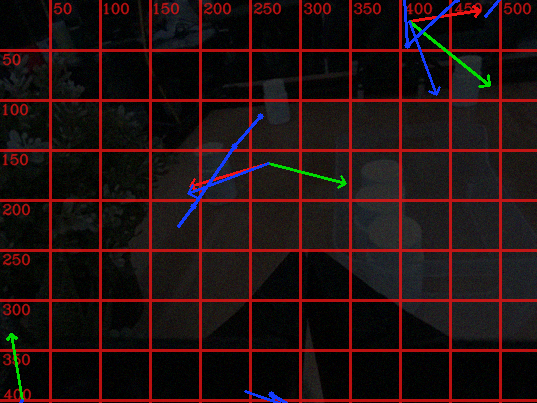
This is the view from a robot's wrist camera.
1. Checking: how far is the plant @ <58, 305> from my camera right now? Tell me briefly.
Approximately 195 millimeters.
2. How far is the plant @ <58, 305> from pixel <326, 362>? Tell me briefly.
That's roughly 169 millimeters.
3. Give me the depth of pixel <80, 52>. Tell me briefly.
Looks like 2220 millimeters.
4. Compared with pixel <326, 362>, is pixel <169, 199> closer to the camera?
Nope.
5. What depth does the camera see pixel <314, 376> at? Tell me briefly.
251 millimeters, roughly.
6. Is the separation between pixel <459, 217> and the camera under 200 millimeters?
Nope.
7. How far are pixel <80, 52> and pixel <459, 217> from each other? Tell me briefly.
About 2470 millimeters.
